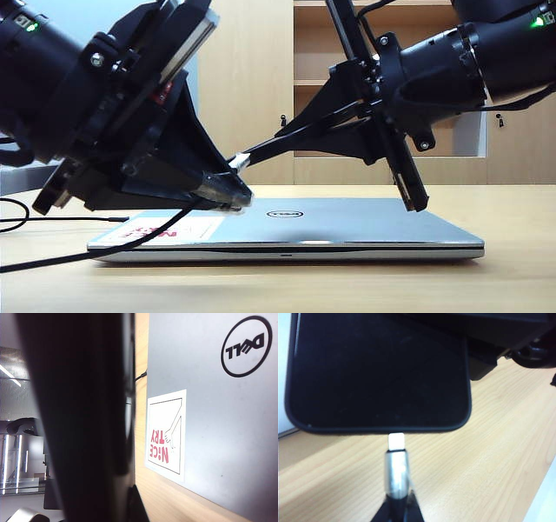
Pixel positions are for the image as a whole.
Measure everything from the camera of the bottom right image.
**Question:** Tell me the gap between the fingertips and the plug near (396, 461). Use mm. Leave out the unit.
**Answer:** 24

